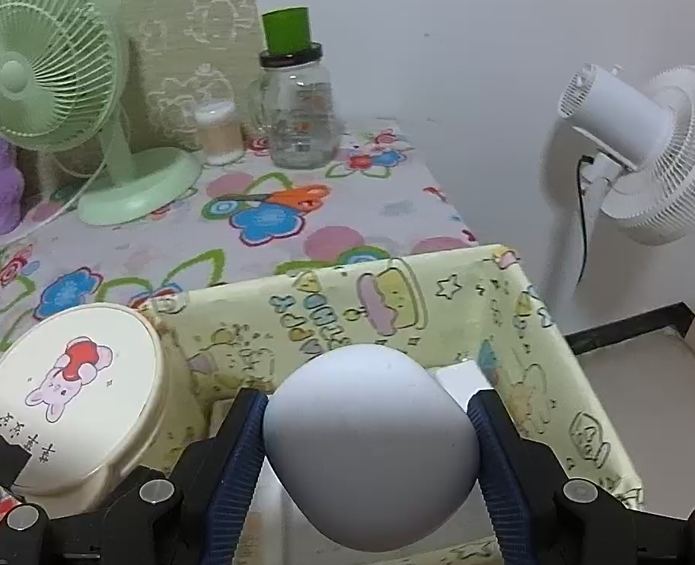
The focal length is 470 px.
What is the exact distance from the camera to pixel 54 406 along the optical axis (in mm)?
116

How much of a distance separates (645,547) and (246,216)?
0.458 m

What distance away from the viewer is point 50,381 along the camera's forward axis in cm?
12.4

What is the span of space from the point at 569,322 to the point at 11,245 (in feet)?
3.852

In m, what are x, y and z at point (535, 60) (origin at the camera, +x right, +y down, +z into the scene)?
(0.291, -0.348, 0.632)

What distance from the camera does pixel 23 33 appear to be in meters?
0.314

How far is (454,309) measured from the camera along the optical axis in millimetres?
249

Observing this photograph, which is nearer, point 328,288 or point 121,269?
point 328,288

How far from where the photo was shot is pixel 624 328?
1153 mm

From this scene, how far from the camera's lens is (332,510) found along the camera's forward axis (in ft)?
0.324

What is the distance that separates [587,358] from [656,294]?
26.8 cm

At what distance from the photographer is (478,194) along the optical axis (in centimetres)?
77.6

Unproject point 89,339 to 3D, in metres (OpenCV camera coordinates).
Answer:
(-0.085, 0.019, 0.137)

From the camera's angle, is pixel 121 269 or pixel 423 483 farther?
pixel 121 269

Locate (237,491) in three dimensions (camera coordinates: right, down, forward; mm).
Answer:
(-23, 44, 90)

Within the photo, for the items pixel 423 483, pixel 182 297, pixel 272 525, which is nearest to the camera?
pixel 423 483

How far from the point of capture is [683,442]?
915 millimetres

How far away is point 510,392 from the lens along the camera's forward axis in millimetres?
221

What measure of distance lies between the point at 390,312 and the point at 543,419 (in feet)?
0.318

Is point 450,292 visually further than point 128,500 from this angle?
Yes

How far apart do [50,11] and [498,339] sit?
452 mm

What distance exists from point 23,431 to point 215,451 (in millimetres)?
70

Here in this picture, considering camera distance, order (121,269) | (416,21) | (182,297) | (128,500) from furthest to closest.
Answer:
(416,21)
(121,269)
(182,297)
(128,500)
